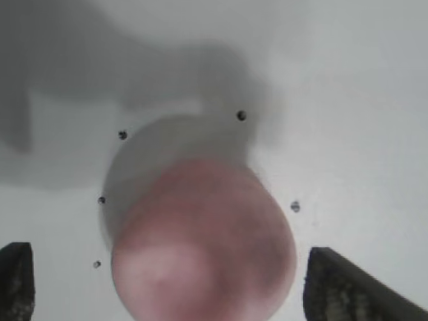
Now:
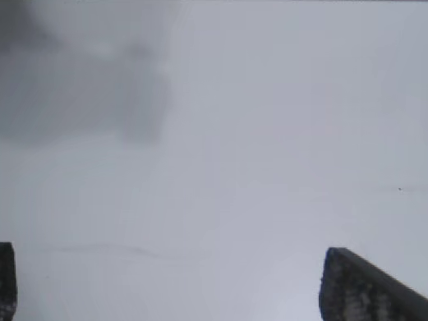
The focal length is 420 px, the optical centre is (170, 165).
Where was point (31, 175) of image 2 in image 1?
out of view
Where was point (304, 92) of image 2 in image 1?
out of view
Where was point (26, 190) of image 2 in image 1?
out of view
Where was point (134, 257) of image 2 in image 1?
out of view
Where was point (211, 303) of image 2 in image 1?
[353, 38]
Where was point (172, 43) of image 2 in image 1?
out of view
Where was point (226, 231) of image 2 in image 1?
out of view
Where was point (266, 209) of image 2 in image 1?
out of view
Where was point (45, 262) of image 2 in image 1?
out of view
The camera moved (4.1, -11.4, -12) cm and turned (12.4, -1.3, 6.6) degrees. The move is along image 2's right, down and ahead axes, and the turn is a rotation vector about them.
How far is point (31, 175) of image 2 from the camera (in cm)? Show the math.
Same point in image 1: out of view, so can't triangulate
Depth ~ 28.9 cm
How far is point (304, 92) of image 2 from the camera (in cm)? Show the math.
Same point in image 1: out of view, so can't triangulate
Depth ~ 28.9 cm
